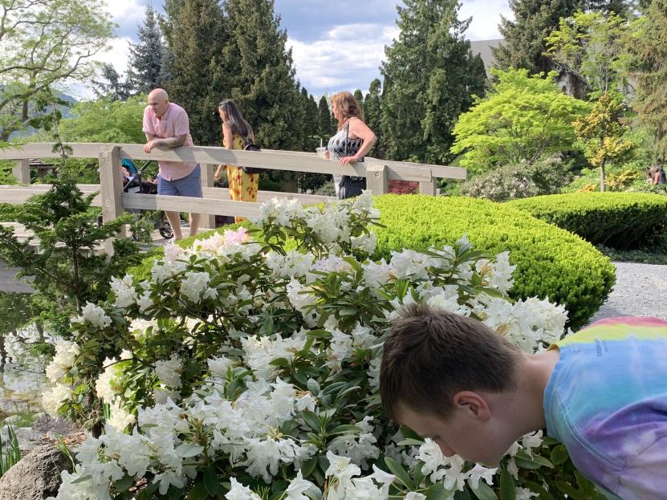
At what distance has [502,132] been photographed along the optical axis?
19.3 meters

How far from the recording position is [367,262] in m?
2.49

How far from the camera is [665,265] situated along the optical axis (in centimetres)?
896

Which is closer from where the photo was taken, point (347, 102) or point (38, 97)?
point (38, 97)

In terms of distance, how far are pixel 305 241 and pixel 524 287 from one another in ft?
5.24

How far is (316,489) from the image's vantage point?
1273mm

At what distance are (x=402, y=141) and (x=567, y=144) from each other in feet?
23.0

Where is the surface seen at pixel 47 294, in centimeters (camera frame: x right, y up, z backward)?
(-165, -26, -358)

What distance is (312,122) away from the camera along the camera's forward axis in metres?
23.4

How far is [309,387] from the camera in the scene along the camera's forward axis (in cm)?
165

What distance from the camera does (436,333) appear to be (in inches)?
47.4

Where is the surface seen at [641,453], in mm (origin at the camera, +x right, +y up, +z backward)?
(486, -321, -965)

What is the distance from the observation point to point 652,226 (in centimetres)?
1096

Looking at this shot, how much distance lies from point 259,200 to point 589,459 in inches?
314

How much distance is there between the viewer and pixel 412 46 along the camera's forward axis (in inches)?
1001

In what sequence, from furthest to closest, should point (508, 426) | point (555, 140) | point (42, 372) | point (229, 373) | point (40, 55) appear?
point (40, 55) → point (555, 140) → point (42, 372) → point (229, 373) → point (508, 426)

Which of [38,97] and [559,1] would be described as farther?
[559,1]

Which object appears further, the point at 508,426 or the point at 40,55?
the point at 40,55

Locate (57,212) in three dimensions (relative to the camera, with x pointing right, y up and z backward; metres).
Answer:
(-1.55, 0.21, -3.49)

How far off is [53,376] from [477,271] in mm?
1768

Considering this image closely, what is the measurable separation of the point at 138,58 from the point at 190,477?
106 ft

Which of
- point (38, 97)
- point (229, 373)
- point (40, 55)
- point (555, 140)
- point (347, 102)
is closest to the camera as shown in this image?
point (229, 373)

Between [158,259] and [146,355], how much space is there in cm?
39
